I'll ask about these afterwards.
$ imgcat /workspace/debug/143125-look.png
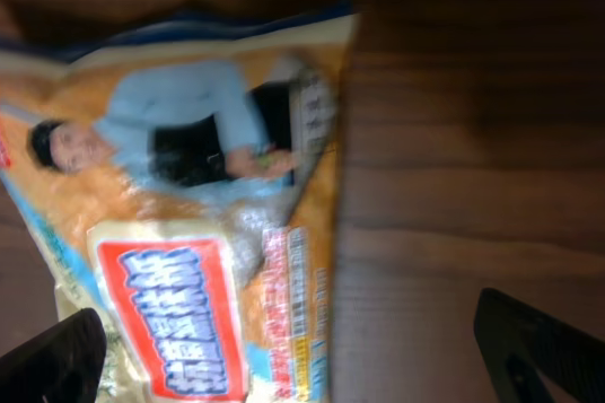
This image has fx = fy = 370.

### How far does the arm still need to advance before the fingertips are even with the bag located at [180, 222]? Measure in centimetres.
Something like 3.0 cm.

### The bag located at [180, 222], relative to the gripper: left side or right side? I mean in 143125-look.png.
For the bag located at [180, 222], it's left.

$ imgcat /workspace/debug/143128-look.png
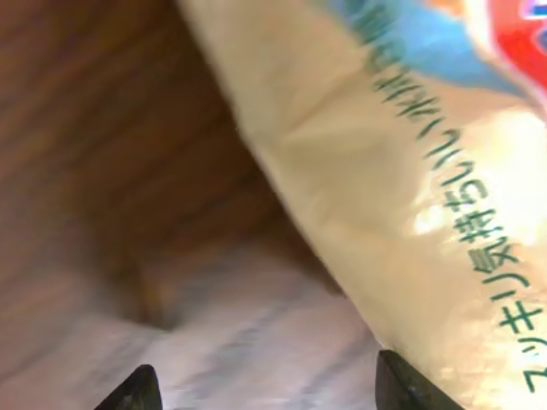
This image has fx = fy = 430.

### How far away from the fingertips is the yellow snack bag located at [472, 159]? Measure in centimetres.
roughly 6.5 cm

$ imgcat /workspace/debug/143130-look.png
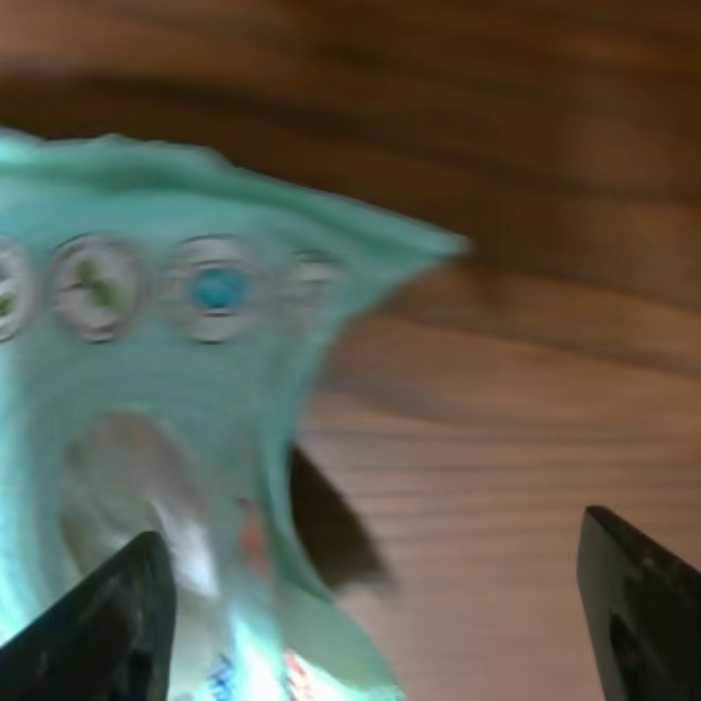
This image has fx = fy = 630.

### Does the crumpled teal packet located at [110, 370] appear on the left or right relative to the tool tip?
Hmm, left.

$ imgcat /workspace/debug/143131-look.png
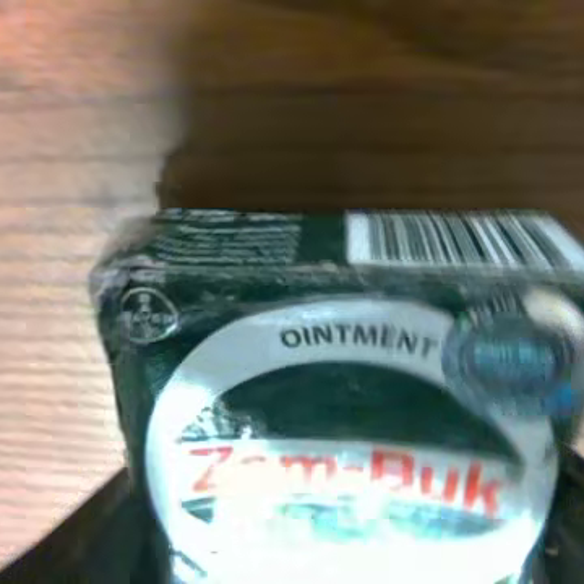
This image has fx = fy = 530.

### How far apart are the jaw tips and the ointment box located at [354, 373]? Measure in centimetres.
I estimate 4.2 cm.

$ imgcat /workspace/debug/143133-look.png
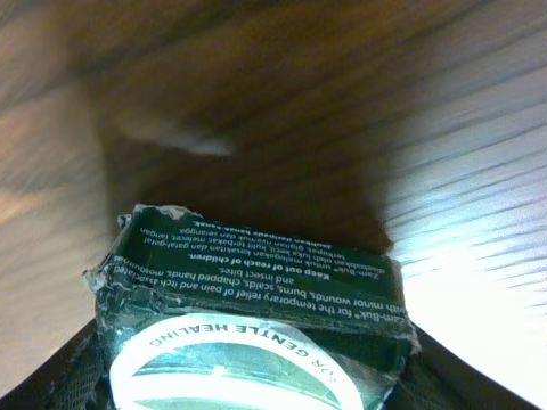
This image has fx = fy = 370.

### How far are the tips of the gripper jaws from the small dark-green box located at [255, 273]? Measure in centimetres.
I'd put it at 3.2 cm.

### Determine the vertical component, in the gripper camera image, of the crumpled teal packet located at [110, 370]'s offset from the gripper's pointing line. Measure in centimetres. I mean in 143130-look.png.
You need 2.4 cm up.

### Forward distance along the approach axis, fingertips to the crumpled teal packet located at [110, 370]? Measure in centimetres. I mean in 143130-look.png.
2.1 cm or so.

